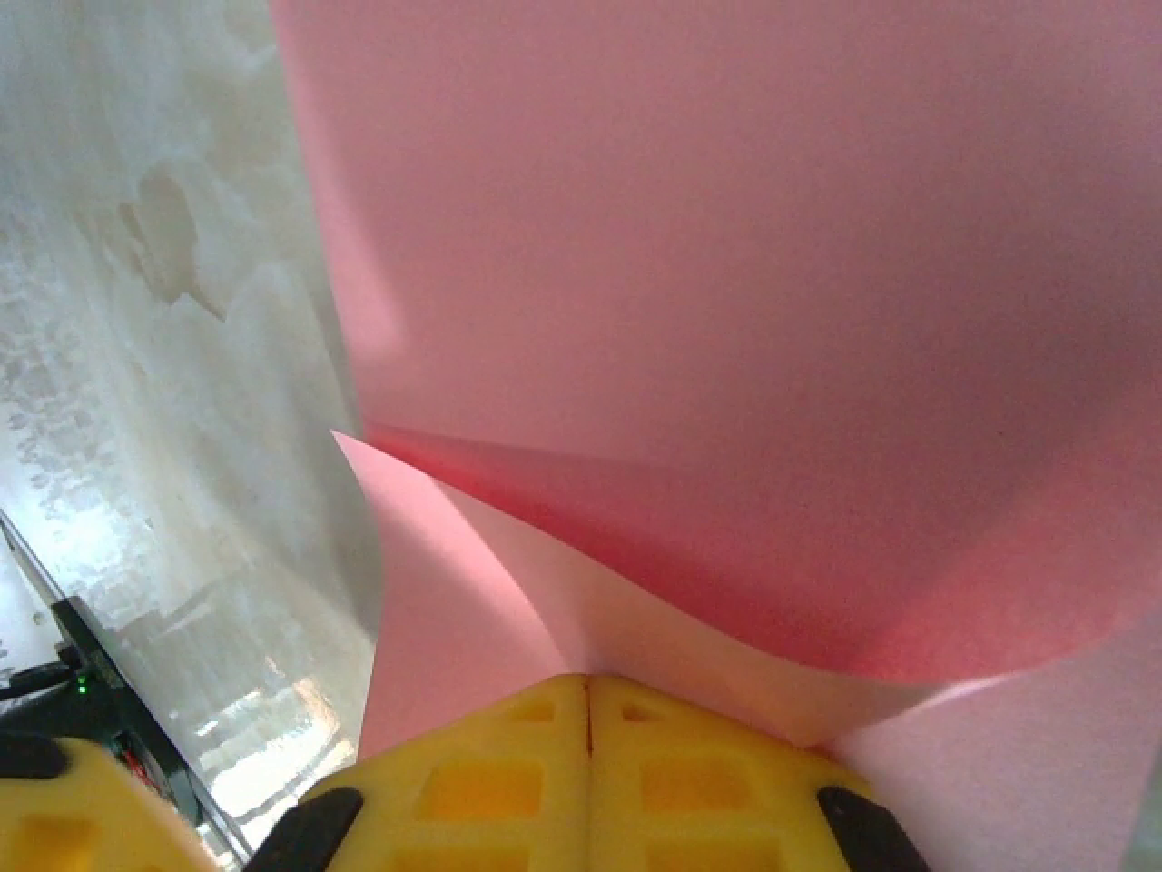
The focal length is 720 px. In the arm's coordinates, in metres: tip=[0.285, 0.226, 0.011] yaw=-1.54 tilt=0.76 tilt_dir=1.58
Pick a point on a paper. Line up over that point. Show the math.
Paper: at (768, 298)
Spot straight below the gripper: (594, 706)
Gap right in the picture ≈ 0.020 m
Gap up in the picture ≈ 0.057 m
Picture right, in the arm's axes = (cos(yaw), sin(yaw)) = (cos(-1.54), sin(-1.54)) = (0.031, -1.000)
Picture up, in the arm's axes = (-sin(yaw), cos(yaw)) = (1.000, 0.031)
Move = gap right · picture right + gap up · picture up = 0.020 · (0.031, -1.000) + 0.057 · (1.000, 0.031) = (0.058, -0.018) m
New position = tip + move = (0.285, 0.226) + (0.058, -0.018) = (0.343, 0.208) m
Distance to move = √(0.058² + (-0.018)²) = 0.061 m
Lined up already (within 0.02 m)? 0.061 ≥ 0.02, so no
